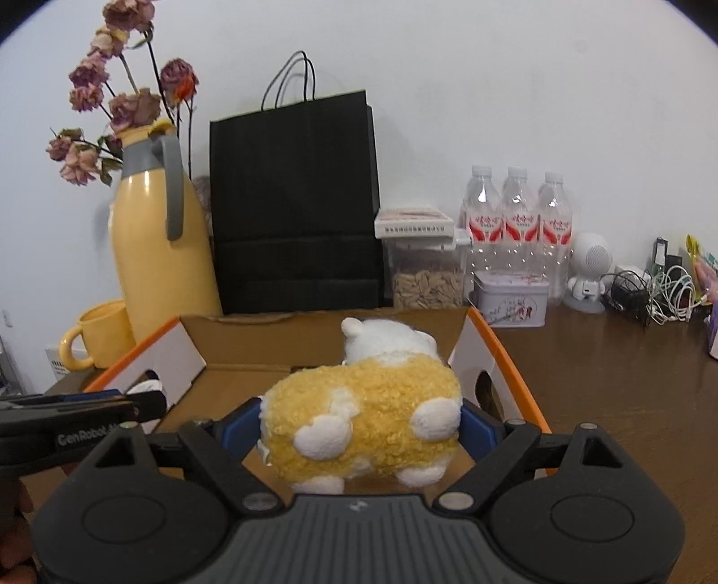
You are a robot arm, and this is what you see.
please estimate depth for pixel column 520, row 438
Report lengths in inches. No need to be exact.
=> around 3 inches
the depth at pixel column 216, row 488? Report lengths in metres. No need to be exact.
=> around 0.06 metres
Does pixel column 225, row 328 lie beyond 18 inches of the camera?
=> no
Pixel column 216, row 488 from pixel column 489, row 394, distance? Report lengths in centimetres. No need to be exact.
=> around 22 centimetres
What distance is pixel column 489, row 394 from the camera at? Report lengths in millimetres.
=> around 234 millimetres
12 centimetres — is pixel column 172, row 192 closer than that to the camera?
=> no
